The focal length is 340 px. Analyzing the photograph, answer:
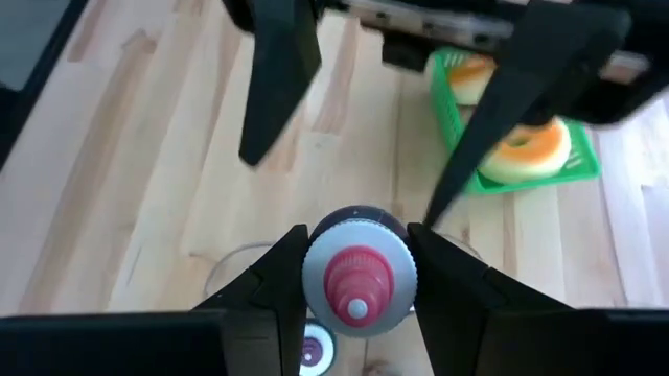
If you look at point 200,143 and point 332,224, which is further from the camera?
point 200,143

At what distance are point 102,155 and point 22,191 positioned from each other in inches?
3.02

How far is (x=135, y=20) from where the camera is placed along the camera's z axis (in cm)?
39.0

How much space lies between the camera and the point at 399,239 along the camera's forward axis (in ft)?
0.27

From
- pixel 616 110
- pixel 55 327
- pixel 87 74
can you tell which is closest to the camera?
pixel 55 327

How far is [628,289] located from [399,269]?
35.0cm

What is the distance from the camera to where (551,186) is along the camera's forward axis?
0.34 m

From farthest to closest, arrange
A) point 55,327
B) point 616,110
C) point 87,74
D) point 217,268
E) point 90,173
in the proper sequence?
point 87,74
point 90,173
point 217,268
point 616,110
point 55,327

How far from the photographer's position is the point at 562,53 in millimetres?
102

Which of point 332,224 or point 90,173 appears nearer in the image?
point 332,224

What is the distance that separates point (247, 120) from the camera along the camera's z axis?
12.5cm

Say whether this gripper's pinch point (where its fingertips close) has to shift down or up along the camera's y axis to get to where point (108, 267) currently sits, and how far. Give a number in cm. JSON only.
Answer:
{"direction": "down", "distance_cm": 5.5}

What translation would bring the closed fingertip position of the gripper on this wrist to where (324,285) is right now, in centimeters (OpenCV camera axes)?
(-1.2, 0.6, -2.8)

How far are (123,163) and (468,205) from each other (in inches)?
13.36

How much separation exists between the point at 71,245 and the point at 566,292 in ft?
1.48

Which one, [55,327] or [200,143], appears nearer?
[55,327]

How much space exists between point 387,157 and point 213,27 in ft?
0.82

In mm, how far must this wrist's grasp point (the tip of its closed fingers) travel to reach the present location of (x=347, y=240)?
27

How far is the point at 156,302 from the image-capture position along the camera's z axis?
11.46 inches

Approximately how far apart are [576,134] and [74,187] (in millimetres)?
466

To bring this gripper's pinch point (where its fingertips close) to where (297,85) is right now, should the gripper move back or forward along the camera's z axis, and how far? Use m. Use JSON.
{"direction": "forward", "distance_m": 0.038}

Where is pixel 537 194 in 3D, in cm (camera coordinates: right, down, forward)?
(20.5, 1.0, 33.7)

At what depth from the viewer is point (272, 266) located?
7.6 centimetres

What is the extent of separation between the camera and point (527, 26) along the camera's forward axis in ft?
0.34

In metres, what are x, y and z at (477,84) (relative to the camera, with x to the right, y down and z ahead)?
(0.121, -0.084, 0.283)

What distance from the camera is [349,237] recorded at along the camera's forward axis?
0.273 feet

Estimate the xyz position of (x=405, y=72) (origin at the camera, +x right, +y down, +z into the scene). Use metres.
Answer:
(0.081, -0.126, 0.380)
